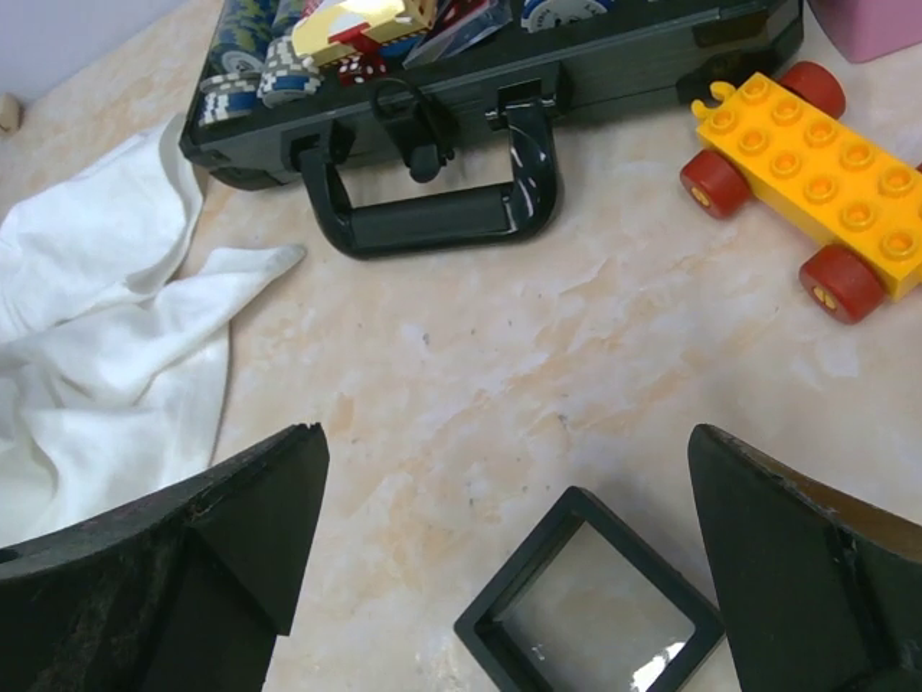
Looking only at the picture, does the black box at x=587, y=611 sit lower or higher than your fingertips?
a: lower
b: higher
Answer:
a
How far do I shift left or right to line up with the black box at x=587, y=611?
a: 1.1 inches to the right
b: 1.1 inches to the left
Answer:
a
